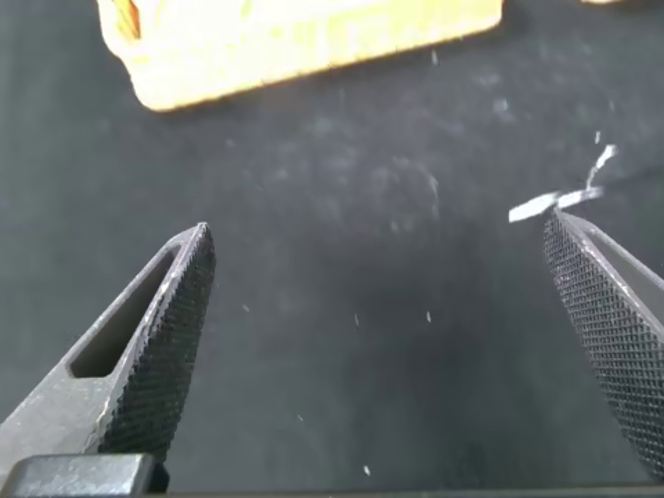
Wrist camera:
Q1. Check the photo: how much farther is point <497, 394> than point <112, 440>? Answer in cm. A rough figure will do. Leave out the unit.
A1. 24

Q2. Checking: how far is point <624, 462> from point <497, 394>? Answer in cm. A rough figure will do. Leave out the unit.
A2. 9

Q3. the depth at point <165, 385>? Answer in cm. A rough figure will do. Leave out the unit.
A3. 9

